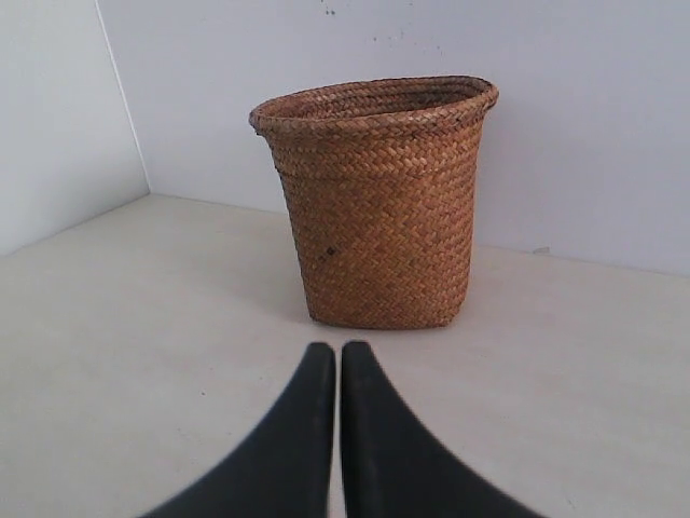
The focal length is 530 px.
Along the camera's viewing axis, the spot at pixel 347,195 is 50 cm out.
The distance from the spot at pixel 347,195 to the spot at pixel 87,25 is 77 cm.
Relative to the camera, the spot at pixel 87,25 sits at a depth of 100 cm.
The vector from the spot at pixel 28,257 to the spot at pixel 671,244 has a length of 95 cm.
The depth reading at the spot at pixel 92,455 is 47 cm.
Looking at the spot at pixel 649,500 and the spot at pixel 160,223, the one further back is the spot at pixel 160,223.
